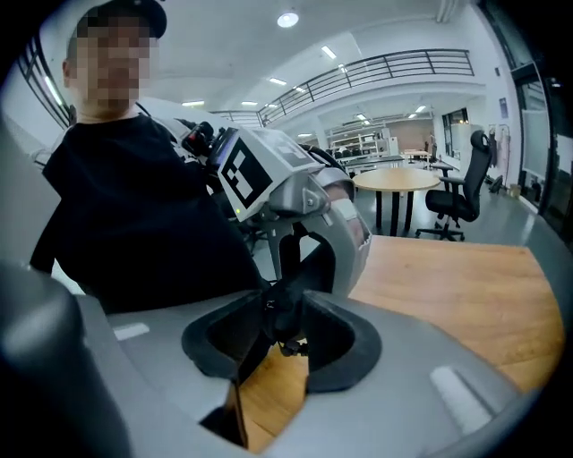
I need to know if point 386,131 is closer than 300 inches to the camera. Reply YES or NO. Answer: YES
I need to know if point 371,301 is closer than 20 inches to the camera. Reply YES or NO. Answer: YES
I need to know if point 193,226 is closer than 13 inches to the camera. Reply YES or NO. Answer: YES
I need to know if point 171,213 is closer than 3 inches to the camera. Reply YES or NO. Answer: NO
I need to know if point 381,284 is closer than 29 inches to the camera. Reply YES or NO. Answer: YES
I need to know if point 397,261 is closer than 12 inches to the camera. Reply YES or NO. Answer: NO
